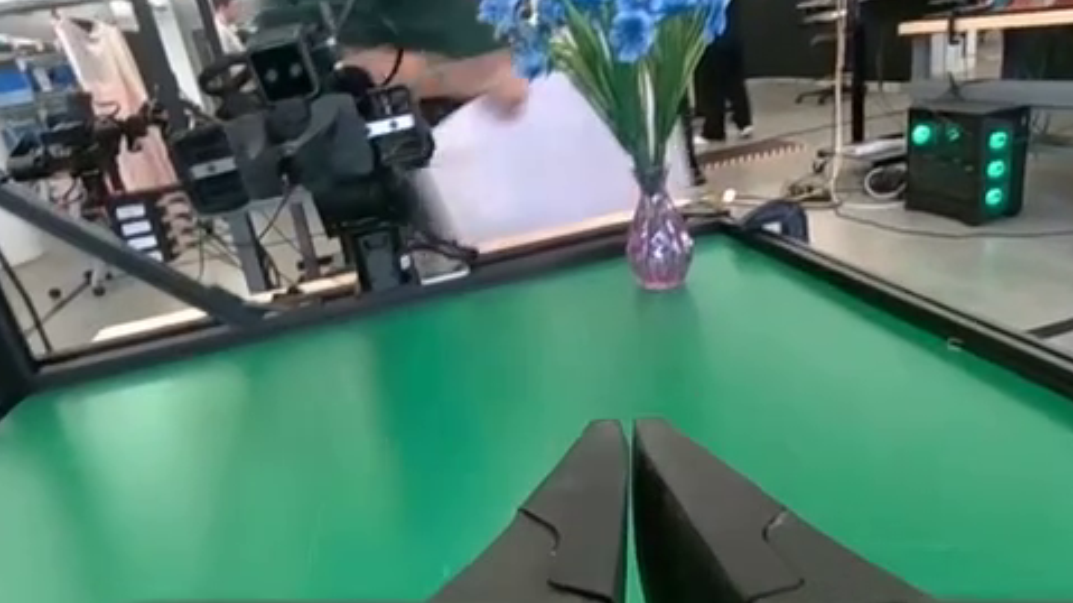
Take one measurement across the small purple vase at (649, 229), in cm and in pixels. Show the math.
Actual size ≈ 5.0 cm
Edge pixels: (630, 229), (686, 229)
Size in pixels = 686 - 630 = 56 px
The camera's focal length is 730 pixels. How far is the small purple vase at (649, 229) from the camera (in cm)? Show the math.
Depth = focal length · actual size / size in pixels = 730 · 5.0 / 56 = 65.2 cm
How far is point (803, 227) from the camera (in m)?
0.741
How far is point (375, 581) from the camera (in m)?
0.340
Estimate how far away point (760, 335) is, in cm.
53.8
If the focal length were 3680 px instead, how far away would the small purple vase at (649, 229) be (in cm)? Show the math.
Depth = focal length · actual size / size in pixels = 3680 · 5.0 / 56 = 328.6 cm
